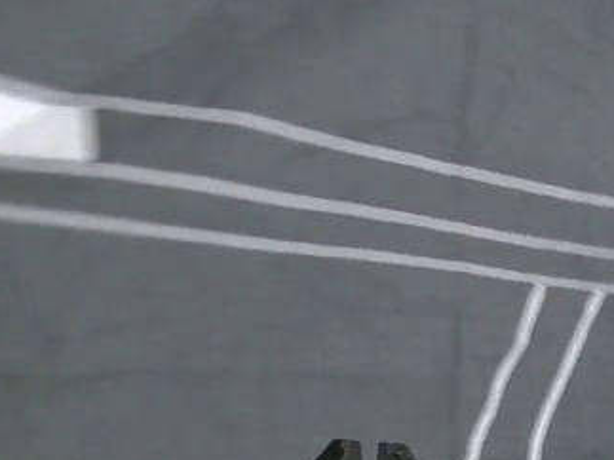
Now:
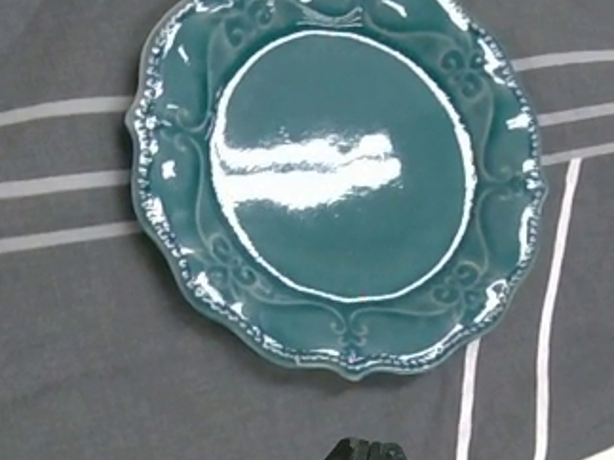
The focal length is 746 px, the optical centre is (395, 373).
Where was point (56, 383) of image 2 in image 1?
[118, 371]
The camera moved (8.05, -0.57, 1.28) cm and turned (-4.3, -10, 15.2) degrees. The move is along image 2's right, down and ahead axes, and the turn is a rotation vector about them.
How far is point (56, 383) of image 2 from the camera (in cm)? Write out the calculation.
Same point in image 1: (118, 371)
Lens distortion: small
Without the rotation = (118, 371) rotated by (4.3, 10, -15.2) degrees = (259, 370)
Disparity in x = 259 - 56 = 203 px
Pixels from centre = 259 - 395 = -136 px
Depth = (focal length × move right - pixels from centre × move ahead) / disparity = (746 × 8.05 - (-136) × 1.28) / 203 = (6005.3 - (-174.08)) / 203 = 6179.38 / 203 = 30.4 cm
